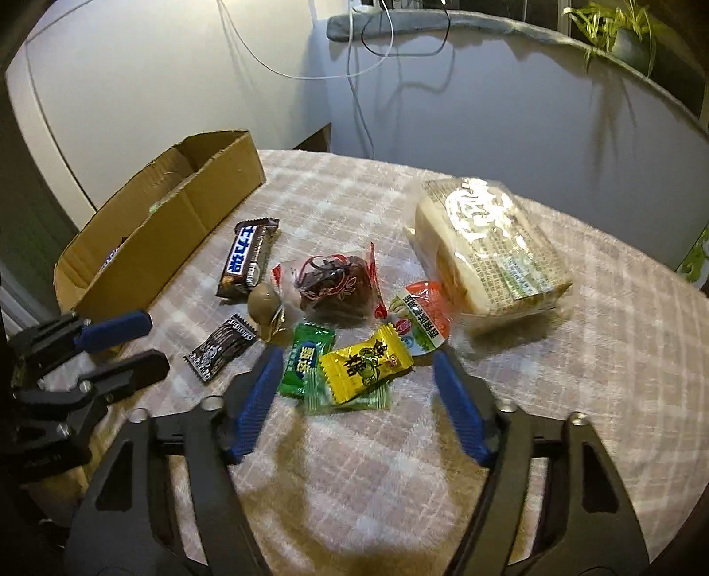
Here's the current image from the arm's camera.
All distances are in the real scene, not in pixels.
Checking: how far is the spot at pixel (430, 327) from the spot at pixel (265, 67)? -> About 594 mm, straight-line.
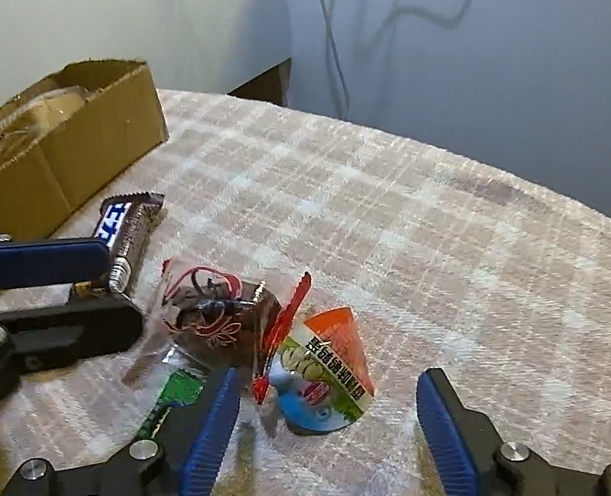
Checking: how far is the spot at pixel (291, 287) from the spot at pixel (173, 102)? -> About 238 mm, straight-line.
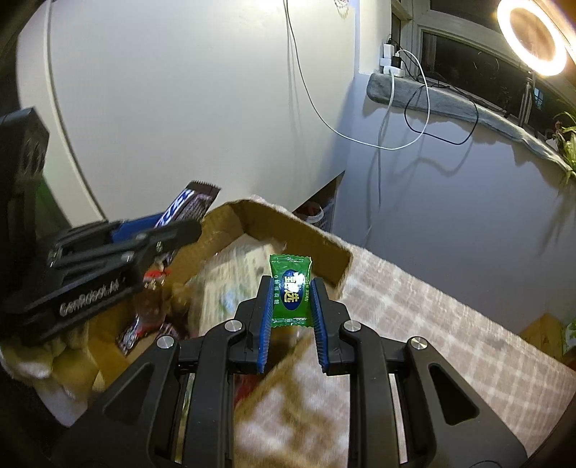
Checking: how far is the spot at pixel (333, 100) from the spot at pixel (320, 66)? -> About 106 mm, straight-line.
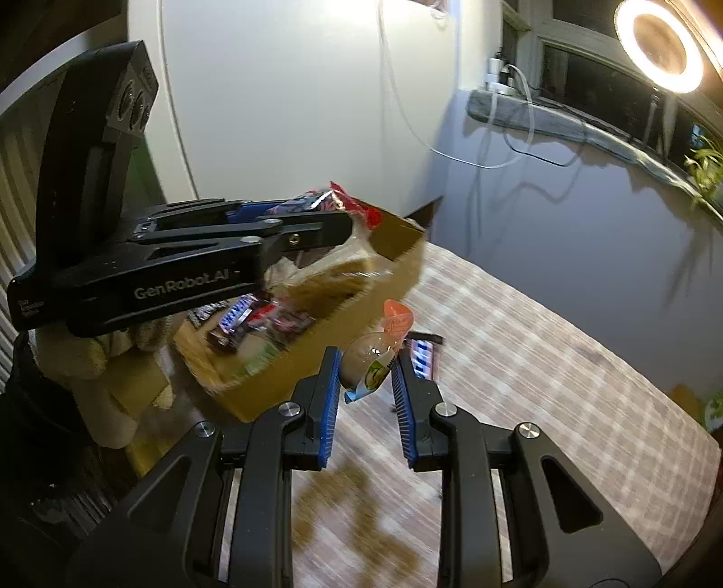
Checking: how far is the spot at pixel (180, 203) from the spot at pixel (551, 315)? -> About 372 mm, straight-line.
